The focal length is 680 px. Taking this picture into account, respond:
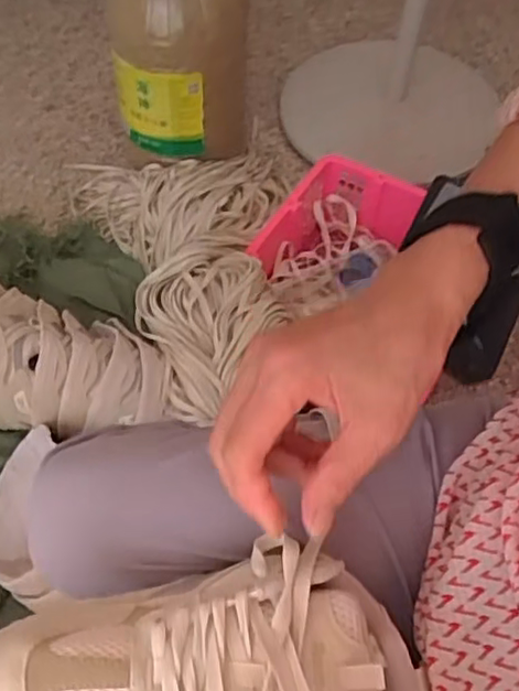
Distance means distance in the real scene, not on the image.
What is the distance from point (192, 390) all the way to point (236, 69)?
0.620 m

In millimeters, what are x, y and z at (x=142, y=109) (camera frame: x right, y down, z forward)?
(-184, -363, 1069)

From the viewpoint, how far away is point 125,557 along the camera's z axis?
14.85 inches

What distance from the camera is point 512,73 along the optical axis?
5.079 ft

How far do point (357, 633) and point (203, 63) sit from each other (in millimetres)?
948

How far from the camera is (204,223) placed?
1.063 metres

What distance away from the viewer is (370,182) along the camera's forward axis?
1.122 metres

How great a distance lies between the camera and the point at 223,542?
380 millimetres

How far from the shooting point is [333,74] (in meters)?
1.488

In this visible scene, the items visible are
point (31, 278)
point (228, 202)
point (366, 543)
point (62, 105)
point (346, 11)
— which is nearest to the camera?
point (366, 543)

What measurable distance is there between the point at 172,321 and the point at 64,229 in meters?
0.361

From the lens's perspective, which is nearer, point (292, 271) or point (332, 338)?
point (332, 338)

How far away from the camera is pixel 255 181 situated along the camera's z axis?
3.910ft

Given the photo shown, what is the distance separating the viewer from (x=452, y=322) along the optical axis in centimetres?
33.8

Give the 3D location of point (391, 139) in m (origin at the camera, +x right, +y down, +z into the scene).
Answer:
(0.247, -0.390, 1.360)

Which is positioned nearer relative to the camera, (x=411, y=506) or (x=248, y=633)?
(x=248, y=633)

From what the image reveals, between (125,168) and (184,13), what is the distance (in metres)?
0.264

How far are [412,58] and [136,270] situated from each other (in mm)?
752

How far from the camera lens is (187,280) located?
85.6 cm

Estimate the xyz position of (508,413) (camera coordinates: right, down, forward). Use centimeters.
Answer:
(14.2, 4.0, 40.7)

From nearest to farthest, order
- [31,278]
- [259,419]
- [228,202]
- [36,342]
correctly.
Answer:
1. [259,419]
2. [36,342]
3. [31,278]
4. [228,202]

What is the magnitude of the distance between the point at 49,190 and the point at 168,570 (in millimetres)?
920

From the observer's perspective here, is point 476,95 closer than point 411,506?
No
